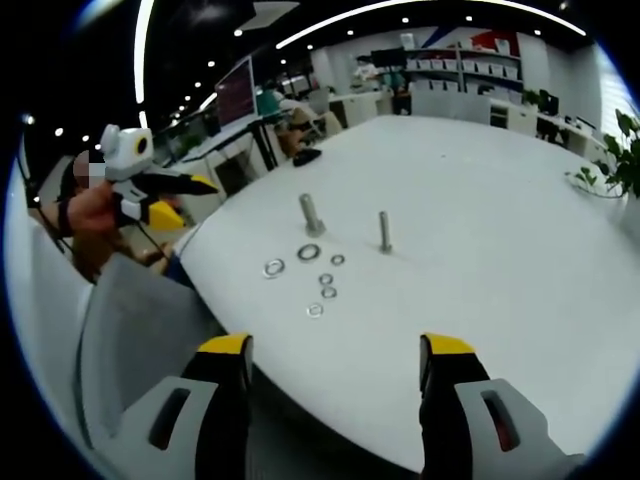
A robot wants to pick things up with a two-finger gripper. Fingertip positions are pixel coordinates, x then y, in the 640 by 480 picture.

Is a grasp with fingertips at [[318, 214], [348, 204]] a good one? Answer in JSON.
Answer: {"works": false, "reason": "finger_hits_object"}

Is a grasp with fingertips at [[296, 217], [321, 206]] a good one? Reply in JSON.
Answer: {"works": true}

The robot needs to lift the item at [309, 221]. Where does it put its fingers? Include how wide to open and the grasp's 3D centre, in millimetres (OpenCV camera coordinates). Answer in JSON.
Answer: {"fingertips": [[298, 218], [322, 208]], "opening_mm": 39, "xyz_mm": [-26, -48, 323]}

